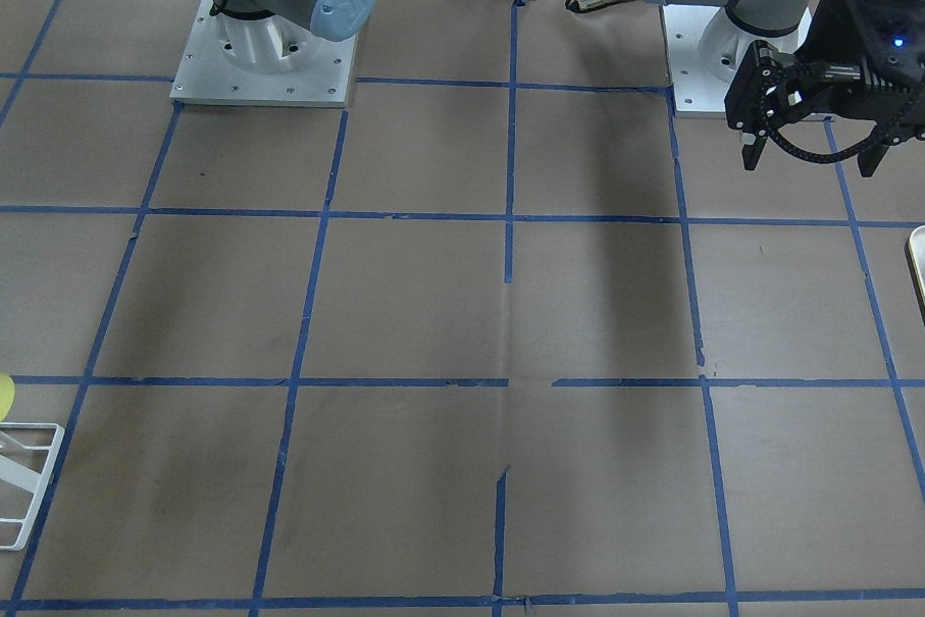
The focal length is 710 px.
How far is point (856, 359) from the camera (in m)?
0.89
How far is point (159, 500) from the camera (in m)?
0.77
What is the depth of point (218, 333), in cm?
86.8
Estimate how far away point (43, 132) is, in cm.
100.5
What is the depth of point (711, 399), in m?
0.86
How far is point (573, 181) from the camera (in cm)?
100.9
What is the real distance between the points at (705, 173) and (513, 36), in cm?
39.1
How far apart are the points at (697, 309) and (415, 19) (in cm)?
66.2
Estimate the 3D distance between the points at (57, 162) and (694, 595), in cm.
100.2
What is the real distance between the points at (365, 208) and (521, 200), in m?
0.21
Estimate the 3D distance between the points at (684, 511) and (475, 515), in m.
0.23
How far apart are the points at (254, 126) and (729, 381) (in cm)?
75.7
